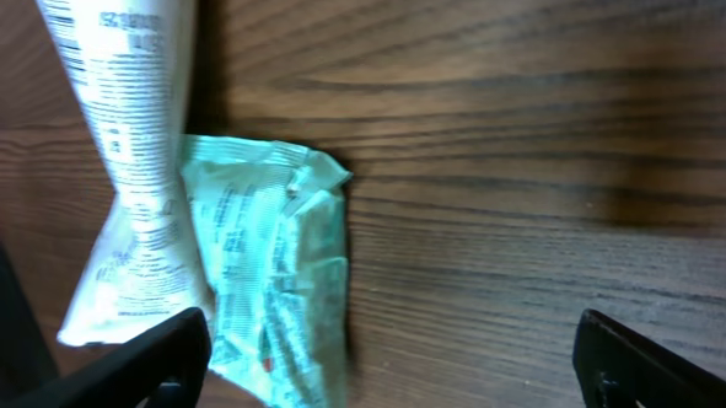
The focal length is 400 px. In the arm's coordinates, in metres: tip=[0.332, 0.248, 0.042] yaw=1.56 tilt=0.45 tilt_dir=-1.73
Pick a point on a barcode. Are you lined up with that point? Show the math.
Barcode: pixel (58, 15)
Going straight down, the gripper lands at: (454, 237)
Offset right in the picture ≈ -0.116 m
Offset up in the picture ≈ 0.072 m
Picture right, in the arm's axes = (cos(yaw), sin(yaw)) = (cos(1.56), sin(1.56)) = (0.011, 1.000)
Picture up, in the arm's axes = (-sin(yaw), cos(yaw)) = (-1.000, 0.011)
Move = offset right × picture right + offset up × picture up = -0.116 × (0.011, 1.000) + 0.072 × (-1.000, 0.011) = (-0.073, -0.115) m
Goal = tip + move = (0.332, 0.248) + (-0.073, -0.115) = (0.259, 0.133) m
Length of the move = √((-0.073)² + (-0.115)²) = 0.136 m
Lined up (within 0.02 m)? 0.136 ≥ 0.02, so no
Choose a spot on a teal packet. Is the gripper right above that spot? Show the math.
Teal packet: pixel (263, 186)
Going straight down, the gripper lands at: (454, 237)
Offset right in the picture ≈ -0.063 m
Offset up in the picture ≈ 0.016 m
Picture right, in the arm's axes = (cos(yaw), sin(yaw)) = (cos(1.56), sin(1.56)) = (0.011, 1.000)
Picture up, in the arm's axes = (-sin(yaw), cos(yaw)) = (-1.000, 0.011)
Move = offset right × picture right + offset up × picture up = -0.063 × (0.011, 1.000) + 0.016 × (-1.000, 0.011) = (-0.017, -0.063) m
Goal = tip + move = (0.332, 0.248) + (-0.017, -0.063) = (0.315, 0.185) m
Length of the move = √((-0.017)² + (-0.063)²) = 0.065 m
Lined up (within 0.02 m)? 0.065 ≥ 0.02, so no
